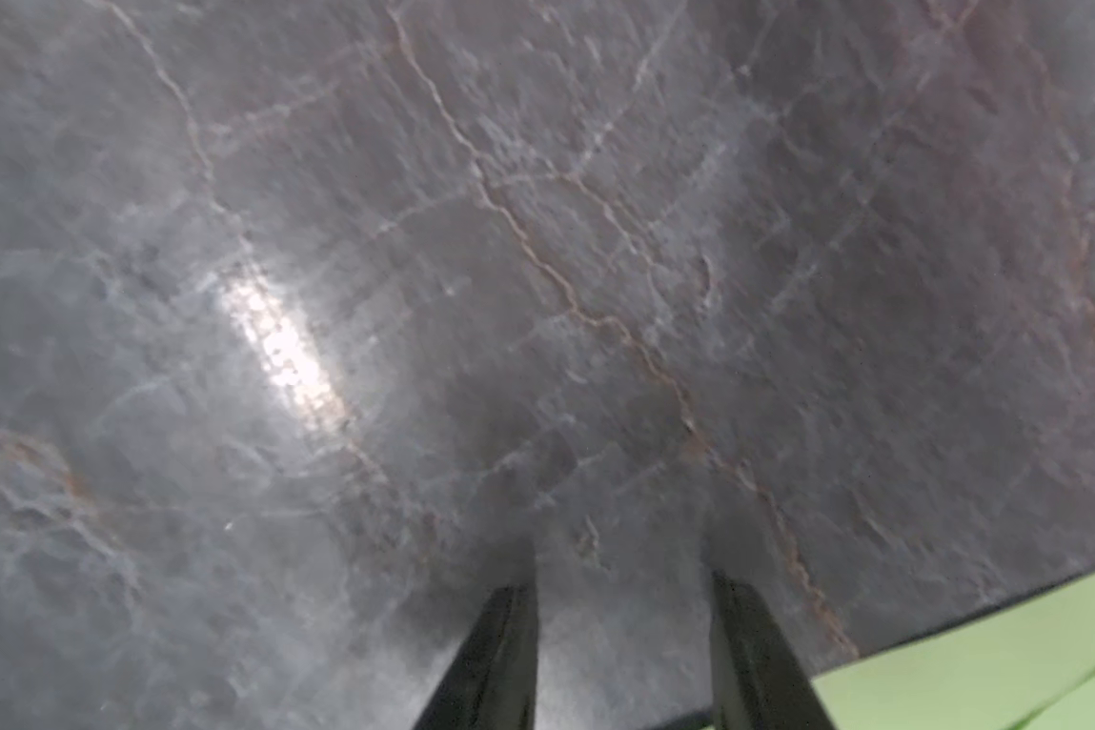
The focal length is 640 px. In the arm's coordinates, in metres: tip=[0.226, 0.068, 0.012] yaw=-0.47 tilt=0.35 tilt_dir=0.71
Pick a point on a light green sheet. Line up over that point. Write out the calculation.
Light green sheet: pixel (942, 697)
Going straight down, the gripper lands at: (610, 617)
Offset right in the picture ≈ 0.055 m
Offset up in the picture ≈ -0.017 m
Picture right, in the arm's axes = (cos(yaw), sin(yaw)) = (cos(-0.47), sin(-0.47)) = (0.892, -0.453)
Picture up, in the arm's axes = (-sin(yaw), cos(yaw)) = (0.453, 0.892)
Move = offset right × picture right + offset up × picture up = 0.055 × (0.892, -0.453) + (-0.017) × (0.453, 0.892) = (0.041, -0.040) m
Target = tip + move = (0.226, 0.068) + (0.041, -0.040) = (0.267, 0.028) m
Distance to move = √(0.041² + (-0.040)²) = 0.057 m
Already lined up (within 0.02 m)? 0.057 ≥ 0.02, so no
